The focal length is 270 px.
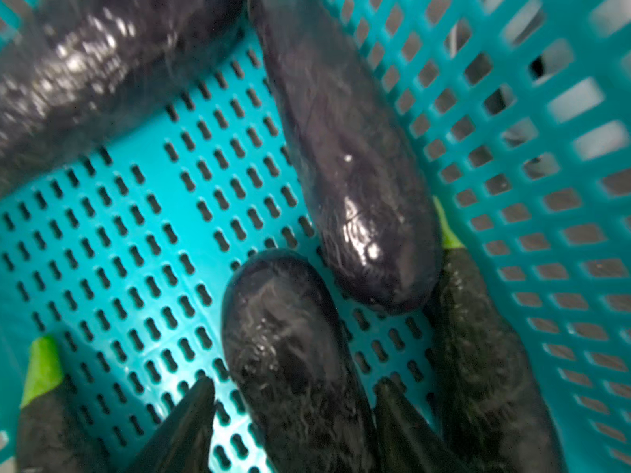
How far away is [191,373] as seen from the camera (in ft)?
0.378

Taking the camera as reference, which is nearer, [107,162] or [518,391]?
[518,391]

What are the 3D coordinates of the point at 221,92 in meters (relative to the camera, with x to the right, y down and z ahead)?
(-0.044, -0.063, 0.122)

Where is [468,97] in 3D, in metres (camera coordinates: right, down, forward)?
(0.048, -0.040, 0.086)

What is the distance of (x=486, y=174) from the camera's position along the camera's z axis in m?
0.093

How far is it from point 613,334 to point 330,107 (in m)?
0.108

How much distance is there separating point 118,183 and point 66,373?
8.4cm

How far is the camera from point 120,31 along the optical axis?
8.4cm

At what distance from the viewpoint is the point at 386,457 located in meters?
0.074

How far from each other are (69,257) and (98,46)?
8.7 cm

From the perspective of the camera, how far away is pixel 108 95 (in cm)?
9.3

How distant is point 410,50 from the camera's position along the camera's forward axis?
0.329 ft

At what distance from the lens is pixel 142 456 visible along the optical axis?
5.8cm

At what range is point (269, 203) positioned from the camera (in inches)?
4.82

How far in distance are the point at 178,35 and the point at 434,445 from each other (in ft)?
0.455

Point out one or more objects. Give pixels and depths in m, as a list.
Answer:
- smeared eggplant [348, 185]: 0.083 m

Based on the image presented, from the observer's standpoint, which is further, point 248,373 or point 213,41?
point 213,41
